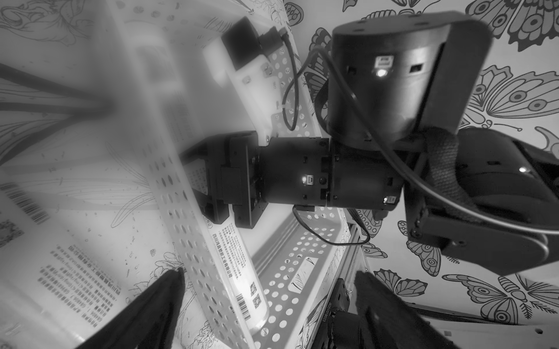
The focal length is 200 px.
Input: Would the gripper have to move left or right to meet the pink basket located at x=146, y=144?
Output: Left, no doubt.
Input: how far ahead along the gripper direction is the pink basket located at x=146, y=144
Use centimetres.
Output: 9.6 cm ahead.
